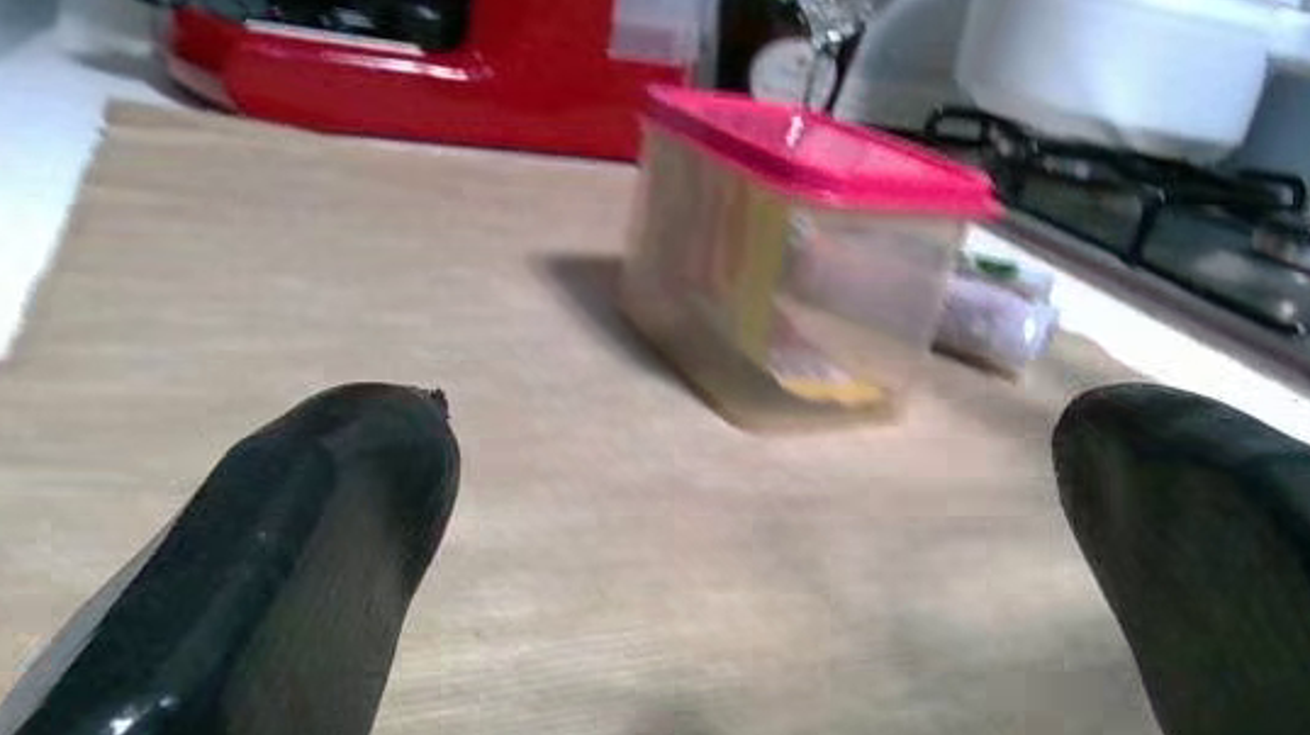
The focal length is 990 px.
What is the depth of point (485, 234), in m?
0.341
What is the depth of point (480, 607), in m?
0.155
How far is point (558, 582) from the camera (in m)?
0.165
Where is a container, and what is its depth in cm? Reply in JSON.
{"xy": [797, 249], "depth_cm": 22.4}
